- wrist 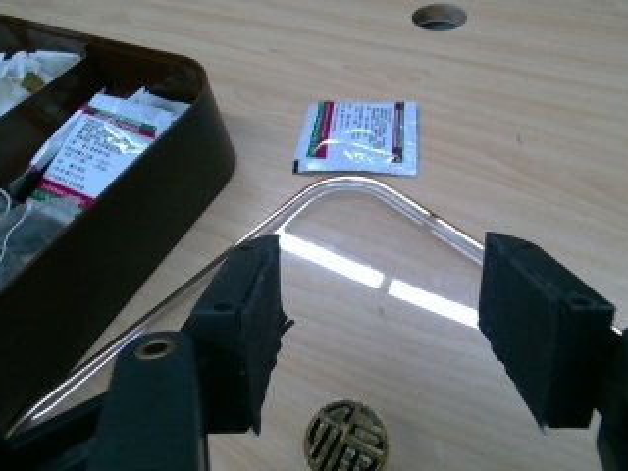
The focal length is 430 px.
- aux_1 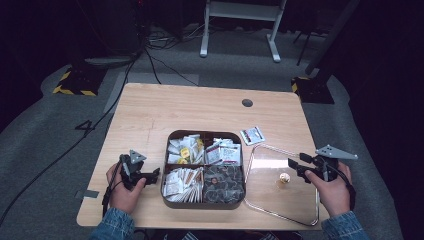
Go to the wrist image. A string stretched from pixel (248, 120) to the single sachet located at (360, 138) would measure 3.6 inches.
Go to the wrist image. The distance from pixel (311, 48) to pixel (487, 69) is 6.0 inches.
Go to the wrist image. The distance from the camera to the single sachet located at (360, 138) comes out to 11.7 inches.
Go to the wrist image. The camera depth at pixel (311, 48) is 14.9 inches.
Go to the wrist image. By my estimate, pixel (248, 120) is 13.0 inches from the camera.
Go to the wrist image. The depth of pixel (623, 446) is 2.4 inches.
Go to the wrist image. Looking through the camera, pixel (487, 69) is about 13.0 inches away.
